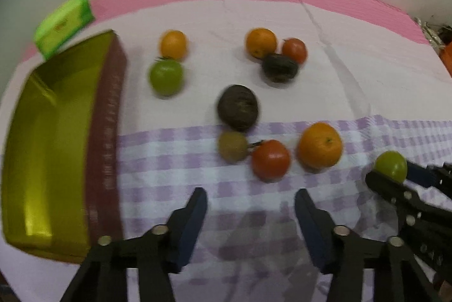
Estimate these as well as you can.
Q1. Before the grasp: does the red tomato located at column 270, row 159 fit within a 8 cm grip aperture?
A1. yes

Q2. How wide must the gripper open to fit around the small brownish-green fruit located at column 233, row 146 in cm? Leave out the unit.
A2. 2.5

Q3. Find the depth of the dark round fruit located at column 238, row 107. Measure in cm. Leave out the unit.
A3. 15.4

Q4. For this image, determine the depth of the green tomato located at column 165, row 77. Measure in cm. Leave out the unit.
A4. 16.2

